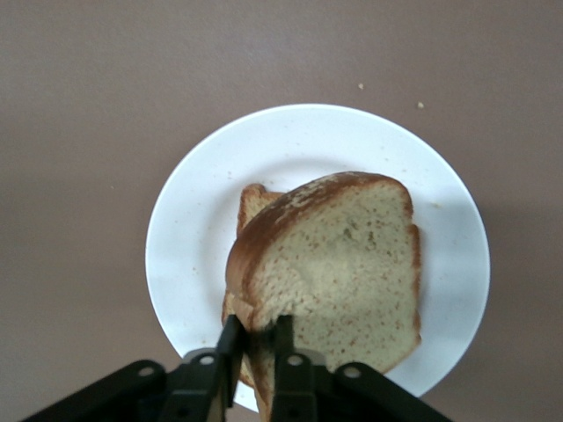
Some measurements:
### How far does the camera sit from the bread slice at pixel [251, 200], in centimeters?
roughly 22.2 cm

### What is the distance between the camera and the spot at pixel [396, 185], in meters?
roughly 0.160 m

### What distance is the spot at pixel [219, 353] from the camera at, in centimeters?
roughly 12.3 cm

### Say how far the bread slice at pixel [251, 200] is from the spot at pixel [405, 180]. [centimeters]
roughly 9.8 cm

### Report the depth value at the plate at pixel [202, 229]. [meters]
roughly 0.233 m

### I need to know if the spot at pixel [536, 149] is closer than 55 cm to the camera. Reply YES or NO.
YES

